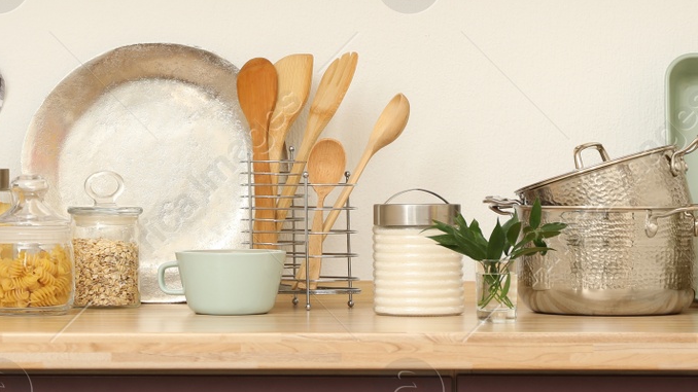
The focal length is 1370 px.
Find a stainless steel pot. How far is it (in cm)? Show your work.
Location: (613, 259)
Opposite edges: (521, 263), (695, 254)
Span in the image = √((695 − 521)² + (263 − 254)²) = 174 px
Physical span ≈ 18.5 cm
Depth = focal length × physical span ÷ span in the image = 1370 × 18.5 ÷ 174 = 145.7 cm
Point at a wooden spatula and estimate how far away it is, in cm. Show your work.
Location: (258, 144)
Opposite edges: (257, 57), (262, 244)
Span in the image = √((262 − 257)² + (244 − 57)²) = 187 px
Physical span ≈ 22.5 cm
Depth = focal length × physical span ÷ span in the image = 1370 × 22.5 ÷ 187 = 164.8 cm
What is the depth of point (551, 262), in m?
1.47
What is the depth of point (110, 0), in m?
1.76
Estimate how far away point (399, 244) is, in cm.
146.3
